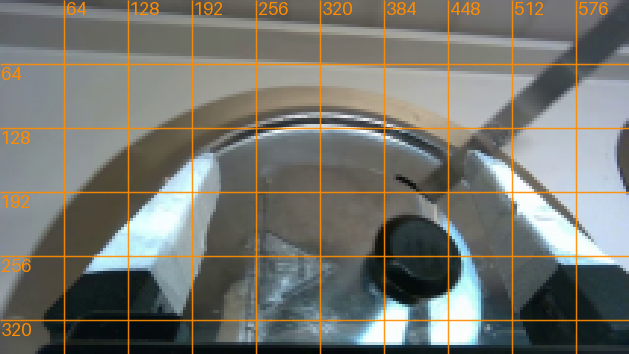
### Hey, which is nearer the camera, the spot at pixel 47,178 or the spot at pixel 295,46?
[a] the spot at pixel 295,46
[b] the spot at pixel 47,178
b

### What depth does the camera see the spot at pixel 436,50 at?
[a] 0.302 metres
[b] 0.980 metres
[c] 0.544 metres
a

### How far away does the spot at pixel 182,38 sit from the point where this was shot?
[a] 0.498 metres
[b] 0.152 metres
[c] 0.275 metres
c

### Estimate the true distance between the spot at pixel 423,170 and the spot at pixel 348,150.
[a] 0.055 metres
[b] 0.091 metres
a

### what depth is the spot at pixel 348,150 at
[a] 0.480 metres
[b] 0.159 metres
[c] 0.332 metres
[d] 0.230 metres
d

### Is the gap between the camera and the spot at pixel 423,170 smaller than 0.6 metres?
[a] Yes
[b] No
a

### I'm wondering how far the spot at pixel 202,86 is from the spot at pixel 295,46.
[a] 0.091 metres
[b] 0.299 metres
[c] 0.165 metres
a

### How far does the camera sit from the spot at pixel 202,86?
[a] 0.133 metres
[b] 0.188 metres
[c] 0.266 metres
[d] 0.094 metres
c

